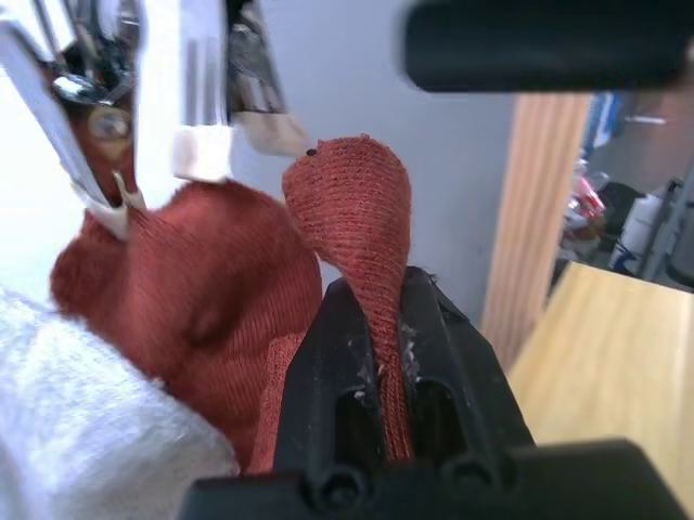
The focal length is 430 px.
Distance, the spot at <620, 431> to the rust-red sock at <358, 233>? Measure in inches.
10.5in
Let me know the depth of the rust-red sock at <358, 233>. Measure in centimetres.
7.8cm
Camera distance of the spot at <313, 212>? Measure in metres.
0.085m
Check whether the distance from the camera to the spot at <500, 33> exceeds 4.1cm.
yes
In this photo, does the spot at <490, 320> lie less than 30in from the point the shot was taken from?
yes
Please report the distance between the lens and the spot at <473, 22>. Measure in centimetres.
7.3cm
